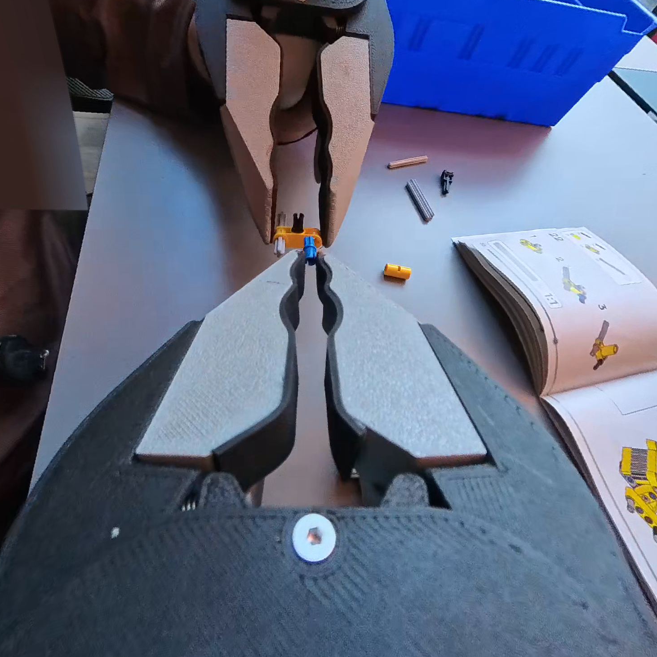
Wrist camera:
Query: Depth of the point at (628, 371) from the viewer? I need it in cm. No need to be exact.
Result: ~24 cm
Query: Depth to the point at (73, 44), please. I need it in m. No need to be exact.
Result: ~0.24 m
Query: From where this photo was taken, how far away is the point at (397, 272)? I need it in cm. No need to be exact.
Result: ~23 cm
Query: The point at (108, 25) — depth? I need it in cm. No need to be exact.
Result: ~23 cm
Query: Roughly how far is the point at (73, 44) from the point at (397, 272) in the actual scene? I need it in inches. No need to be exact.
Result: ~12 in
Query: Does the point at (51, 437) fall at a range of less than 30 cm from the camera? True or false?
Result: true
